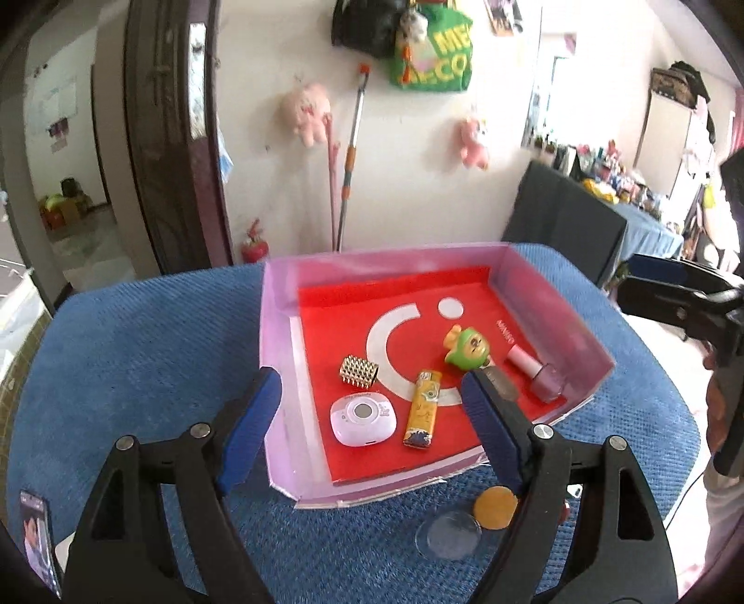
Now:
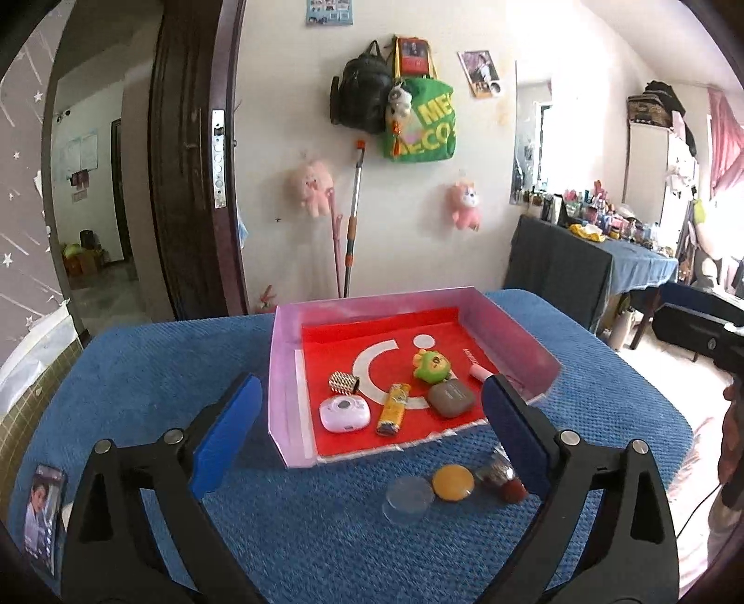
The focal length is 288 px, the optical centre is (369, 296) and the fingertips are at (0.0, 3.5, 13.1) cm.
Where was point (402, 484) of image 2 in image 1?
[439, 516]
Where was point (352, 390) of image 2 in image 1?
[370, 382]
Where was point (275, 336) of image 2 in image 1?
[265, 300]
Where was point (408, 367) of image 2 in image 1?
[435, 345]
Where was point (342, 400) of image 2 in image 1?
[361, 402]
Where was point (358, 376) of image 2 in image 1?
[376, 360]
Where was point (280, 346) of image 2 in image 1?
[272, 314]
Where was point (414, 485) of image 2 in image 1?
[453, 516]
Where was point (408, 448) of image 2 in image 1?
[445, 469]
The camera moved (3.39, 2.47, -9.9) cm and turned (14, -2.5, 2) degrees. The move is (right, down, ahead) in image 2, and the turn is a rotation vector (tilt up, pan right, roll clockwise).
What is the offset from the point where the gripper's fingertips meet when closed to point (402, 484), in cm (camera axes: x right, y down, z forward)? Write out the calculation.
In image 1: (439, 516)
Lens distortion: too large to triangulate
Depth ≈ 19.7 cm
Right of the camera ≈ 2.7 cm
Down from the camera ≈ 15.3 cm
Offset = (right, down, depth) − fingertips = (2.7, 15.3, 19.7) − (0.0, 3.5, 13.1) = (2.7, 11.8, 6.6) cm
Between the fingers? no
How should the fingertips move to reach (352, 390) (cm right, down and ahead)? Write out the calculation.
In image 1: (370, 382)
Lens distortion: small
With the camera's turn undone = (370, 382) rotated by (-14, 2.5, -2) degrees = (388, 466)
Disparity in y = 466 − 390 = 76 px
Pixels from centre = 466 − 296 = 170 px
Depth = (focal length × move down − pixels from centre × move ahead) ÷ disparity = (288 × 2.47 − 170 × (-9.9)) ÷ 76 = (711.36 − (-1683)) ÷ 76 = 2394.36 ÷ 76 = 31.5 cm
Right of the camera ≈ -1.9 cm
Down from the camera ≈ 10.6 cm
Offset = (right, down, depth) − fingertips = (-1.9, 10.6, 31.5) − (0.0, 3.5, 13.1) = (-1.9, 7.1, 18.4) cm
Between the fingers? no
